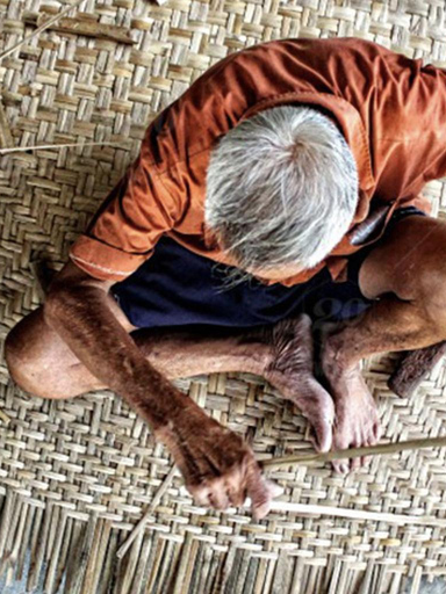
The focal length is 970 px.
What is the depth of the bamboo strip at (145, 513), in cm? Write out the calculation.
Edge pixels: (176, 468), (118, 558)
Actual size ≈ 19.0 cm
Size in pixels = sqrt((176 - 118)^2 + (558 - 468)^2) = 107 px
Distance from the camera = focal length * actual size / size in pixels = 970 * 19.0 / 107 = 172.2 cm
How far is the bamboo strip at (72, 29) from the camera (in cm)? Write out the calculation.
Edge pixels: (23, 16), (131, 36)
Actual size ≈ 19.8 cm
Size in pixels = sqrt((131 - 23)^2 + (36 - 16)^2) = 110 px
Distance from the camera = focal length * actual size / size in pixels = 970 * 19.8 / 110 = 174.6 cm
